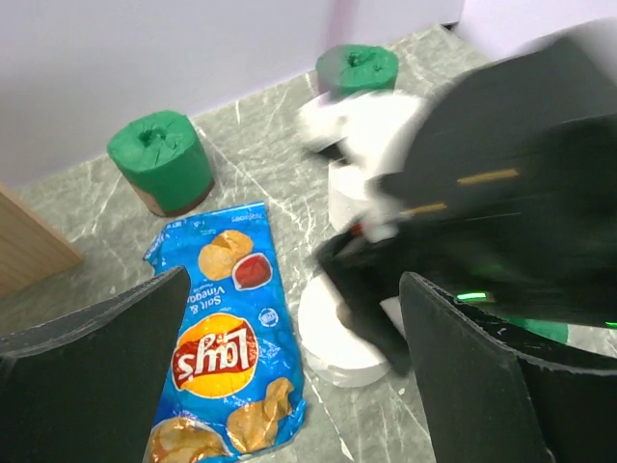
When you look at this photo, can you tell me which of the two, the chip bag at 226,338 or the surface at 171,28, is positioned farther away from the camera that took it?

the surface at 171,28

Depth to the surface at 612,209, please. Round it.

0.10 metres

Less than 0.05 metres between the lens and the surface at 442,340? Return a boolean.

false

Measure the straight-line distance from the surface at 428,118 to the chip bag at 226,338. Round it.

0.39 metres

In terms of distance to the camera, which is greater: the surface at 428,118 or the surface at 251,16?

the surface at 251,16

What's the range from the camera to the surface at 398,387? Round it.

0.43 metres

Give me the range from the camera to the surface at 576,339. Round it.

0.44 metres

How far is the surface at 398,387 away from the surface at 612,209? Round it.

0.37 metres

